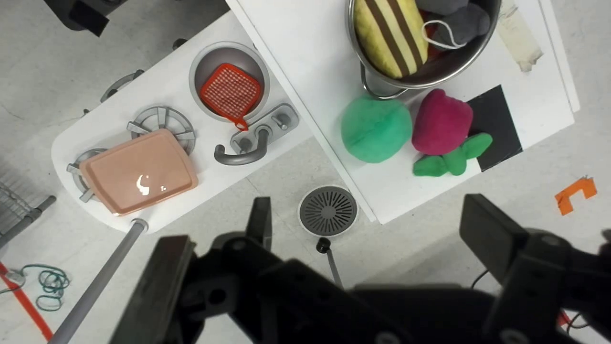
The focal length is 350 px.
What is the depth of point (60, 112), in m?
1.159
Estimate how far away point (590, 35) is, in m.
1.131
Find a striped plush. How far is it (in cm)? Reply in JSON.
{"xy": [389, 23], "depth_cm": 28.7}
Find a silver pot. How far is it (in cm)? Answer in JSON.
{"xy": [440, 69], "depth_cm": 31.9}
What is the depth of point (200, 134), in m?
0.756
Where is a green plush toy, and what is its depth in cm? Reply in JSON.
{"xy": [433, 165], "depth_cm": 39.1}
